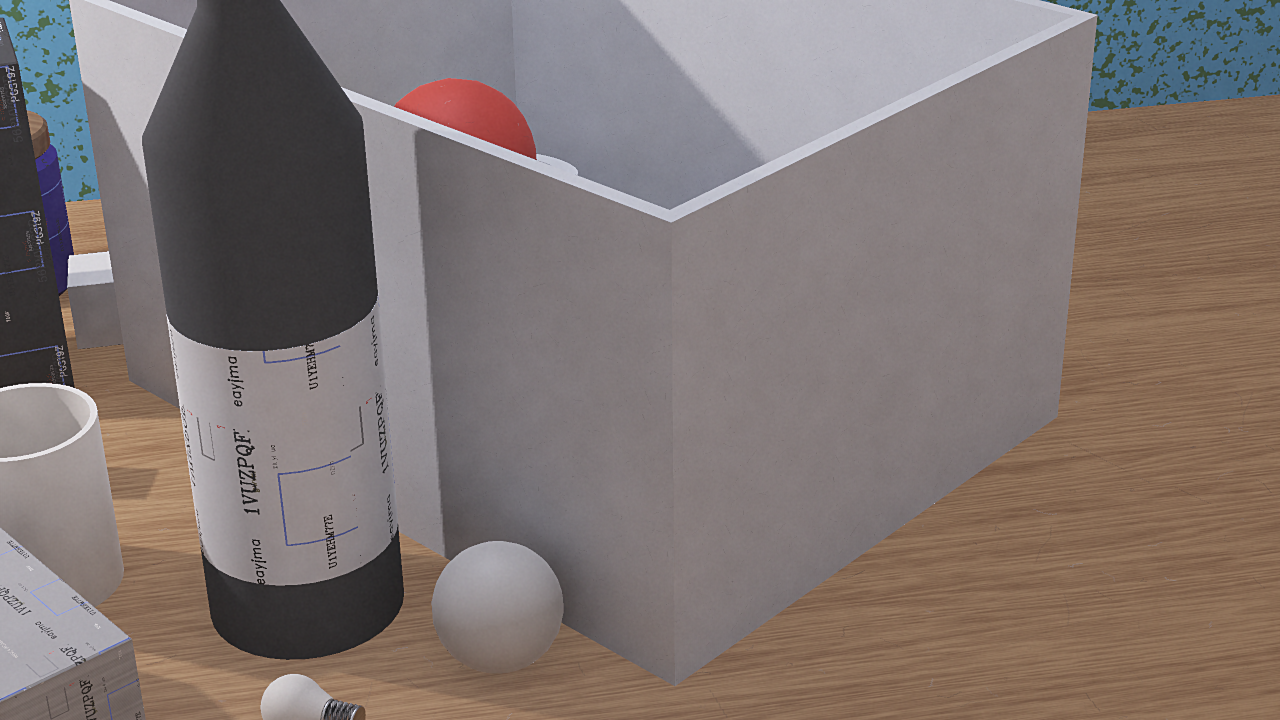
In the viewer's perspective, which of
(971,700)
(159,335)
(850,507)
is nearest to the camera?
(971,700)

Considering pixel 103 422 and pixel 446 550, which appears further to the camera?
pixel 103 422

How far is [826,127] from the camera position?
1.09 metres

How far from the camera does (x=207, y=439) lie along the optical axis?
85.1 centimetres

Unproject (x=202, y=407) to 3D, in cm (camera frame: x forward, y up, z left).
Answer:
(84.3, -2.0, 18.1)

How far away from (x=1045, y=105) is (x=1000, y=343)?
11.9 cm

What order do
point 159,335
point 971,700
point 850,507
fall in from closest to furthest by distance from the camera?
point 971,700 < point 850,507 < point 159,335

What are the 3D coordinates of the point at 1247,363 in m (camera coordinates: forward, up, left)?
(1.113, -0.002, -0.331)

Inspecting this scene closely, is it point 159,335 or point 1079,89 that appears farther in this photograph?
point 159,335

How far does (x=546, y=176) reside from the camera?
2.651ft

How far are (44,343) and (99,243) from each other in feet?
0.65

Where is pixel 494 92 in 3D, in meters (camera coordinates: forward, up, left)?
(1.027, 0.135, 0.073)

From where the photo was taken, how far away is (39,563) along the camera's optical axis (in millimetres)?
843

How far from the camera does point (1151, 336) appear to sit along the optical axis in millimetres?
1141

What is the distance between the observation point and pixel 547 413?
0.86 m

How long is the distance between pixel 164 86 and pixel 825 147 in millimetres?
265

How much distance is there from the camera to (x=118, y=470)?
1.03 metres

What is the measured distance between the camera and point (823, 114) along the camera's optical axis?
3.574 ft

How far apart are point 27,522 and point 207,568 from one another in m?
0.08

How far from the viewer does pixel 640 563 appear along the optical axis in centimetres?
86.0

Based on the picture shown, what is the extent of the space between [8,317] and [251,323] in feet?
1.01

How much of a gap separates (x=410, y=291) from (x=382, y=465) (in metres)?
0.08
